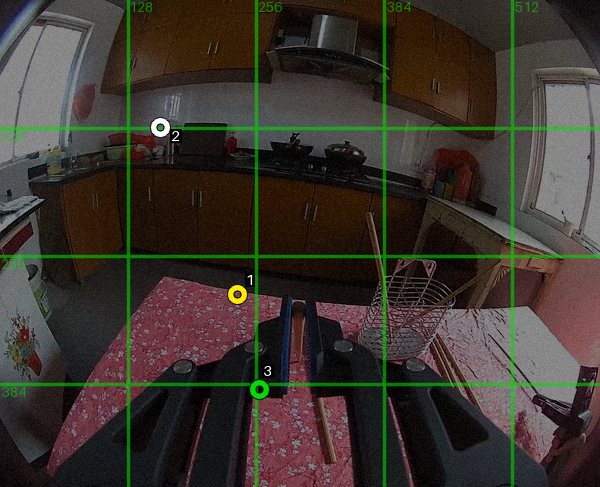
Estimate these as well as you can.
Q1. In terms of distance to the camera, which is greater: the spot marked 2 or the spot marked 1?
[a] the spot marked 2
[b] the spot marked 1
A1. [a]

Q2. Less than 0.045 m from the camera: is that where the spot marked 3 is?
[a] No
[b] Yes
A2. [a]

